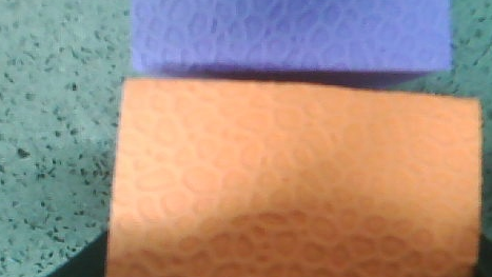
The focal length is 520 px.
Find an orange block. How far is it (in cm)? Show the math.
Pixel: (295, 231)
Opposite edges: (110, 235), (476, 248)
Span in pixels = sqrt((476 - 110)^2 + (248 - 235)^2) = 366 px
Physical span ≈ 6.0 cm
Depth = focal length * physical span / span in pixels = 520 * 6.0 / 366 = 8.5 cm
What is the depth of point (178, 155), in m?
0.084
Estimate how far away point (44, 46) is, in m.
0.156
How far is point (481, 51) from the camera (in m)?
0.157
